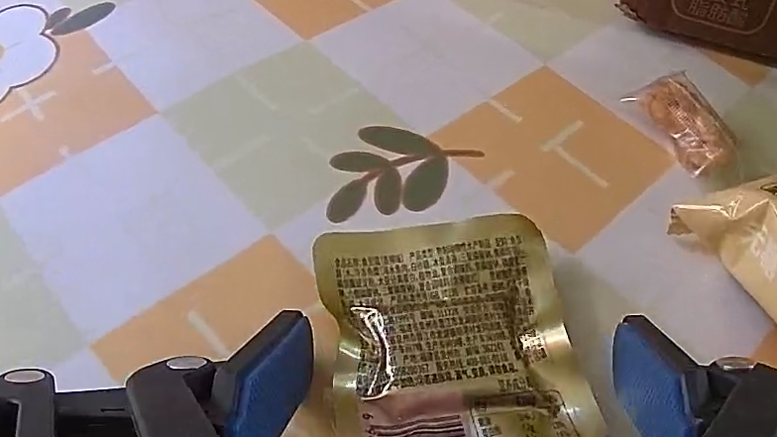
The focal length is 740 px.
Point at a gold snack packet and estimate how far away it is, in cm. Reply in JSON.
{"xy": [470, 425], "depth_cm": 14.4}
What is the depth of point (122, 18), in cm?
22.9
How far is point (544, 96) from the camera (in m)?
0.233
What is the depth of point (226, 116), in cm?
20.8
